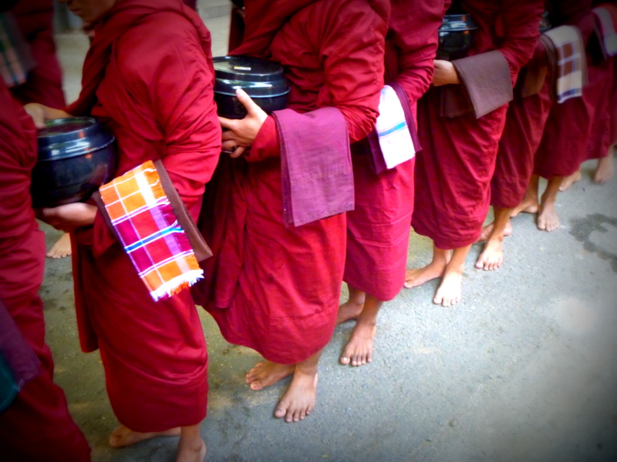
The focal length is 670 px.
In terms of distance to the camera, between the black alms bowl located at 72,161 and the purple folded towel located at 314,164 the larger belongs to the purple folded towel.
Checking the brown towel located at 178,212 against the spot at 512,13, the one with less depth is the brown towel located at 178,212.
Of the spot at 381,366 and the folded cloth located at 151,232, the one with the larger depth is the spot at 381,366.
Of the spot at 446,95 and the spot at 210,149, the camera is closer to the spot at 210,149.
